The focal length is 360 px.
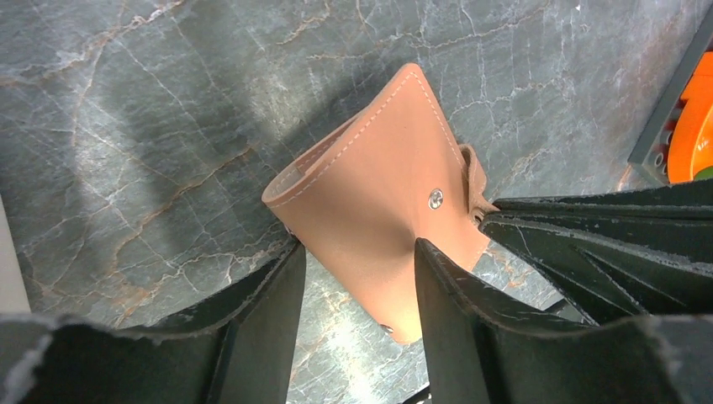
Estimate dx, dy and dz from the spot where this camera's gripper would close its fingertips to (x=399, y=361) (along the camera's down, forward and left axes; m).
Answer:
(0.070, 0.055, -0.023)

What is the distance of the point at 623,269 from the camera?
0.12 metres

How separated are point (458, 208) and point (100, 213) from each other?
0.14 metres

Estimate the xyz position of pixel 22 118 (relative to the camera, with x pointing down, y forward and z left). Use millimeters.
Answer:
(-23, 100, 94)

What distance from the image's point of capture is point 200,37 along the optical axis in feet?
0.37

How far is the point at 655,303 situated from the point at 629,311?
0.041 ft

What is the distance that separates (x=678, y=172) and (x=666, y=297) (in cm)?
17.4

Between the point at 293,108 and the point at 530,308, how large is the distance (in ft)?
0.33

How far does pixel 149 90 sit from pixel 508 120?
0.16 meters

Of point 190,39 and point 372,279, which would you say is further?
point 372,279

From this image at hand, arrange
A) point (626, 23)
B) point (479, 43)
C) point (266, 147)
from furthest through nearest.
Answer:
point (626, 23) > point (479, 43) > point (266, 147)

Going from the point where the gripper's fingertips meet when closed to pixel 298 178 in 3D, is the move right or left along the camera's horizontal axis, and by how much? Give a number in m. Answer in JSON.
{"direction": "left", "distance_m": 0.020}

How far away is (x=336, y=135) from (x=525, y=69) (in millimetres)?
110

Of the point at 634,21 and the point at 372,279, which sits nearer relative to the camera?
the point at 372,279

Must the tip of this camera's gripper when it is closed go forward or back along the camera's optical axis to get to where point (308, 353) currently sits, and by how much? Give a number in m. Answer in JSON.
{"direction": "forward", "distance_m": 0.023}

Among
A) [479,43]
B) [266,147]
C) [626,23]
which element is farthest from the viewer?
[626,23]

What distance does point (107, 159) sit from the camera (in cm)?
11.1

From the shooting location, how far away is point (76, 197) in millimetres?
111

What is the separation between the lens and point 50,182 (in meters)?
0.11

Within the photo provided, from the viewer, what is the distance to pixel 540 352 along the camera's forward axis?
0.04 metres

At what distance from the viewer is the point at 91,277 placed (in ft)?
0.39

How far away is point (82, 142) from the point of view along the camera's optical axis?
107 mm

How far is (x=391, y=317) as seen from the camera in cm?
16.4

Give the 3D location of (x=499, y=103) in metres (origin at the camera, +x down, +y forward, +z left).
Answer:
(-0.049, 0.178, -0.067)

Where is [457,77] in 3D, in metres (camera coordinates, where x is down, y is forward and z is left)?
(-0.056, 0.162, -0.043)

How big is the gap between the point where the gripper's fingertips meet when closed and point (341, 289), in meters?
0.03

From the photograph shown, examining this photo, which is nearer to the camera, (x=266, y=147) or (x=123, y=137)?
(x=123, y=137)
